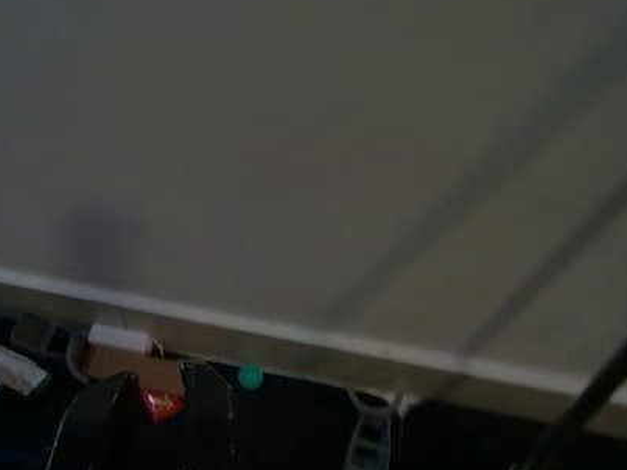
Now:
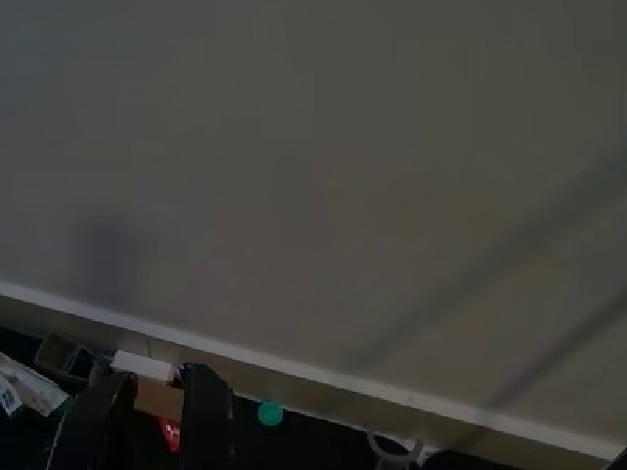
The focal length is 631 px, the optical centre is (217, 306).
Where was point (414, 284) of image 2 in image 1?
[380, 233]
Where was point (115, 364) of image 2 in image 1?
[92, 339]
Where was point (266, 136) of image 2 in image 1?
[220, 90]
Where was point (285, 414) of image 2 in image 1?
[265, 377]
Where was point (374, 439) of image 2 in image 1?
[355, 395]
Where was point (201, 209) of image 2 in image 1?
[162, 172]
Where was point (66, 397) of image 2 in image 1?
[44, 375]
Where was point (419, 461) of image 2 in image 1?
[400, 412]
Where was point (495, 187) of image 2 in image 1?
[451, 127]
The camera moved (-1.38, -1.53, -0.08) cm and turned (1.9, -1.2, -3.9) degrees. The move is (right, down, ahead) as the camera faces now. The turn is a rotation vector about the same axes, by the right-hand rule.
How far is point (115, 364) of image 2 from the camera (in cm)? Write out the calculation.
Match in image 1: (92, 339)
Lens distortion: small
Without the rotation = (92, 339) rotated by (-1.9, 1.2, 3.9) degrees = (103, 352)
Disparity in x = 103 - 115 = -12 px
Pixels from centre = 103 - 217 = -114 px
Depth = (focal length × move right - pixels from centre × move ahead) / disparity = (631 × (-1.38) - (-114) × (-0.08)) / (-12) = (-870.78 - 9.12) / (-12) = -879.9 / (-12) = 73.3 cm
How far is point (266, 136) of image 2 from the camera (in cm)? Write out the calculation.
Match in image 1: (220, 90)
Lens distortion: small
Without the rotation = (220, 90) rotated by (-1.9, 1.2, 3.9) degrees = (247, 114)
Disparity in y = 114 - 136 = -22 px
Pixels from centre = 114 - 306 = -192 px
Depth = (focal length × move down - pixels from centre × move ahead) / disparity = (631 × (-1.53) - (-192) × (-0.08)) / (-22) = (-965.43 - 15.36) / (-22) = -980.79 / (-22) = 44.6 cm
